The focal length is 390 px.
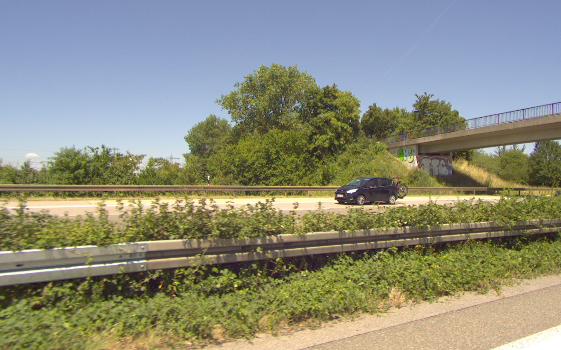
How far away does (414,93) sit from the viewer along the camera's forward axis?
5581 centimetres

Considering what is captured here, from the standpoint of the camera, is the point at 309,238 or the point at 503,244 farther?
the point at 503,244

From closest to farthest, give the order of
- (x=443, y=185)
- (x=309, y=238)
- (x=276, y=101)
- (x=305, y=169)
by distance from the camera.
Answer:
(x=309, y=238) → (x=305, y=169) → (x=443, y=185) → (x=276, y=101)

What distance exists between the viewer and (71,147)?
2221 cm

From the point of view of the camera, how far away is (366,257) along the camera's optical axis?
5.77m

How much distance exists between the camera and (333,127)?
5287cm

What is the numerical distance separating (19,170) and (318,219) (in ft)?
70.3

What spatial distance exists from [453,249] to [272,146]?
81.7ft

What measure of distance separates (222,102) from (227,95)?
1.18 meters

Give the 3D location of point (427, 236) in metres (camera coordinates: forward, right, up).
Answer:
(6.53, 2.43, -0.98)

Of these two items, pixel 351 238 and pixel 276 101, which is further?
pixel 276 101

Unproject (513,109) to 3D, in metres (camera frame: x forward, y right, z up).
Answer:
(33.96, 19.83, 5.36)

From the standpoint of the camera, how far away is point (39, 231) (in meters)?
3.74

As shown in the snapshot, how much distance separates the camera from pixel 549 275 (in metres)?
6.23

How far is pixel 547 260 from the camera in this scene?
6857 millimetres

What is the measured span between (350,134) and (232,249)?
5070 cm

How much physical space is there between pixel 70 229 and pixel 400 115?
6003 cm

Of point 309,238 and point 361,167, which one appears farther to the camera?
point 361,167

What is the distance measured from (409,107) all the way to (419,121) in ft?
28.2

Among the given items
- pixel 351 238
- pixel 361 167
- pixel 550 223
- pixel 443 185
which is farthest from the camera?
pixel 361 167

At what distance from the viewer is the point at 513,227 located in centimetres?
793

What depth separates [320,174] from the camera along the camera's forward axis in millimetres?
47452

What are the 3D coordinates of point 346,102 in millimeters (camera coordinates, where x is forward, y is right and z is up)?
(51369, 8677, 9216)
